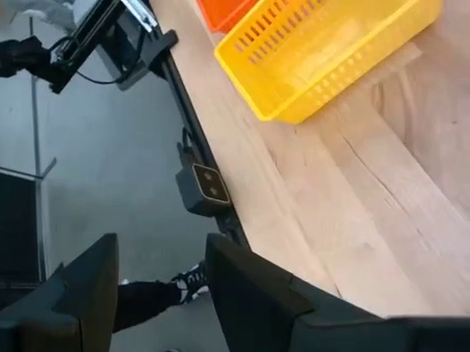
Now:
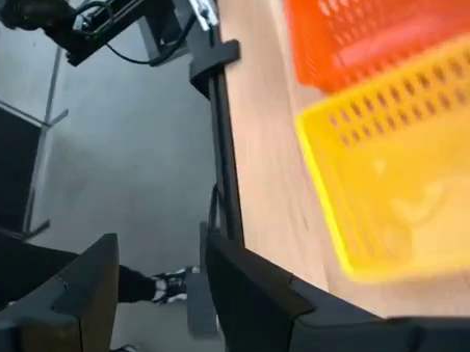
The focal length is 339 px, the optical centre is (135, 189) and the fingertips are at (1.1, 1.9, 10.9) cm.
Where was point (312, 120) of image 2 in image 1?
[225, 51]
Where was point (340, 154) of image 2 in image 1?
[252, 70]
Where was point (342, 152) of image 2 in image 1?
[253, 68]
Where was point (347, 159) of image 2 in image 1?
[258, 72]
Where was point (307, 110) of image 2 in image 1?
[219, 45]
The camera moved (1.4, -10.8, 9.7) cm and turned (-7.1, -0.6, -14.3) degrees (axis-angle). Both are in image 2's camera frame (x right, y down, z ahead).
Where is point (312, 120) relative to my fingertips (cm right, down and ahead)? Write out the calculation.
In image 1: (225, 51)
Lens distortion: small
Without the rotation = (225, 51) rotated by (7.1, 0.6, 14.3) degrees = (273, 28)
Disparity in y = 28 - 120 = -92 px
Pixels from centre = 28 - 189 = -161 px
Depth = (focal length · move down - pixels from centre · move ahead) / disparity = (339 · (-10.8) - (-161) · 9.7) / (-92) = (-3661.2 - (-1561.7)) / (-92) = -2099.5 / (-92) = 22.8 cm
Right of the camera = (x - centre x) · depth / focal length = (312 - 135) · 22.8 / 339 = 11.9 cm
Down from the camera = (y - centre y) · depth / focal length = (120 - 189) · 22.8 / 339 = -4.6 cm
Offset = (right, down, depth) - fingertips = (11.9, -4.6, 22.8) - (1.1, 1.9, 10.9) = (10.8, -6.5, 11.9) cm
Is that point where the fingertips would close? no
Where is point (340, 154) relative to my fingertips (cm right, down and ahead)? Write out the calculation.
In image 1: (252, 70)
Lens distortion: small
Without the rotation = (252, 70) rotated by (7.1, 0.6, 14.3) degrees = (294, 56)
Disparity in y = 56 - 154 = -98 px
Pixels from centre = 56 - 189 = -133 px
Depth = (focal length · move down - pixels from centre · move ahead) / disparity = (339 · (-10.8) - (-133) · 9.7) / (-98) = (-3661.2 - (-1290.1)) / (-98) = -2371.1 / (-98) = 24.2 cm
Right of the camera ≈ 14.8 cm
Down from the camera ≈ -2.5 cm
Offset = (right, down, depth) - fingertips = (14.8, -2.5, 24.2) - (1.1, 1.9, 10.9) = (13.7, -4.4, 13.3) cm
Is that point where the fingertips would close? no
